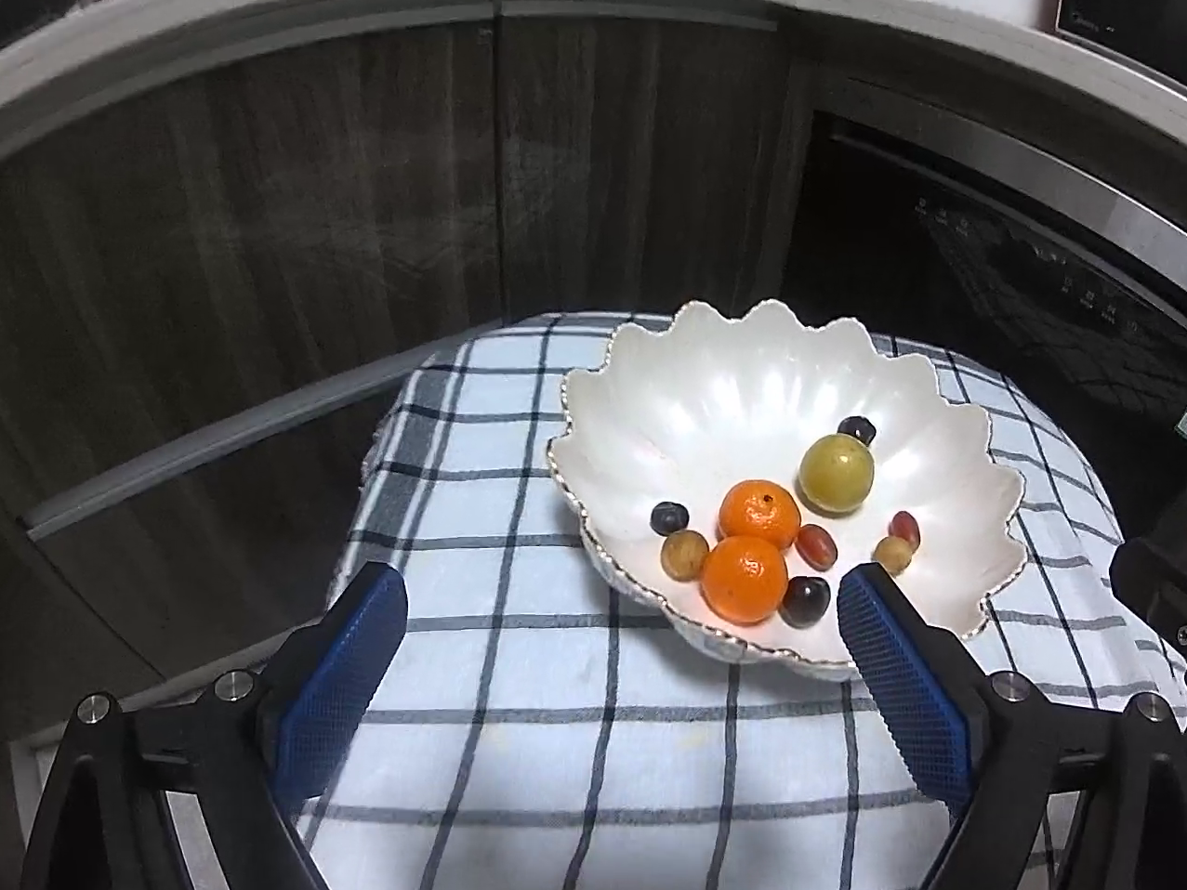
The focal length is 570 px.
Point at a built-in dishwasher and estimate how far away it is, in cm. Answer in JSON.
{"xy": [935, 229], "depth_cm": 54.8}
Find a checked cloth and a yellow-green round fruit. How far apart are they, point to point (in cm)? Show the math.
Checked cloth: at (563, 795), depth ≈ 21.2 cm
Yellow-green round fruit: at (837, 468), depth ≈ 32.4 cm
Gap in the image plane ≈ 20.7 cm
Depth gap = 32.4 - 21.2 = 11.2 cm
Total distance = √(gap in the image plane² + depth gap²) = √(20.7² + 11.2²) = 23.5 cm
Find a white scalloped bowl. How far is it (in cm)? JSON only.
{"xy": [713, 401], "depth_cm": 40.4}
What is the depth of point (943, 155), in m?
0.503
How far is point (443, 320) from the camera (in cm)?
54.2
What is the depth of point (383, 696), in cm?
23.9
